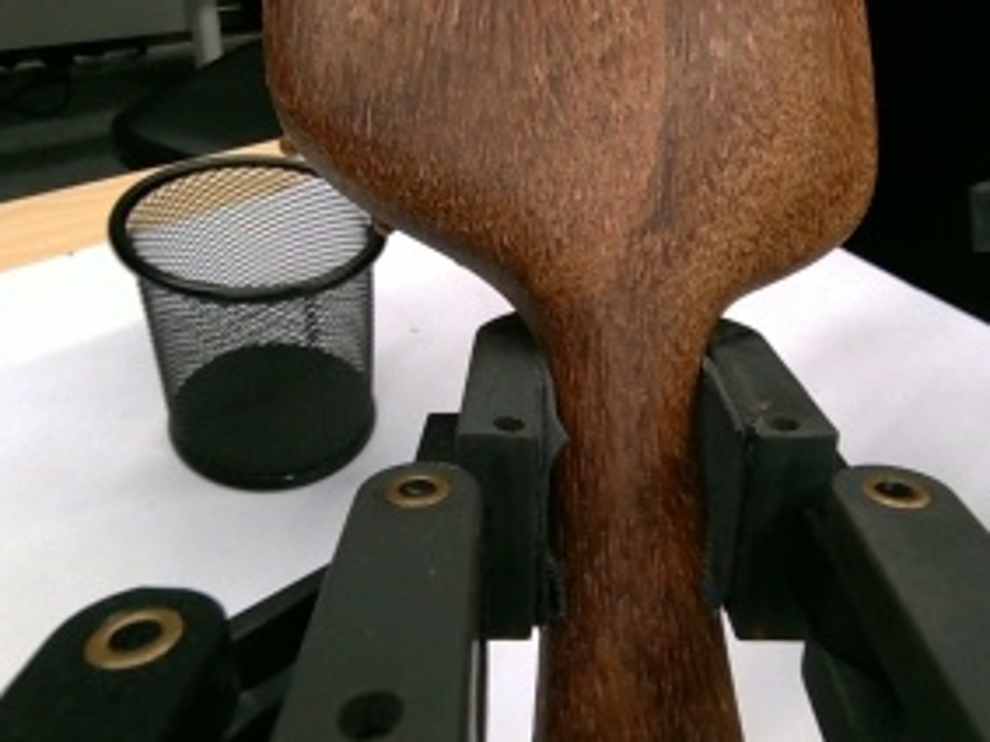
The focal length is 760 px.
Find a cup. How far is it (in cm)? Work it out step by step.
Pixel: (239, 239)
Edges: (223, 159), (319, 477)
Size in pixels = √((319 - 223)² + (477 - 159)²) = 332 px
True size ≈ 12.7 cm
Depth = focal length × true size / size in pixels = 760 × 12.7 / 332 = 29.1 cm
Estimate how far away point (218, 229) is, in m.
0.28
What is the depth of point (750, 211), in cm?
8.6
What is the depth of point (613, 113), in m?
0.08
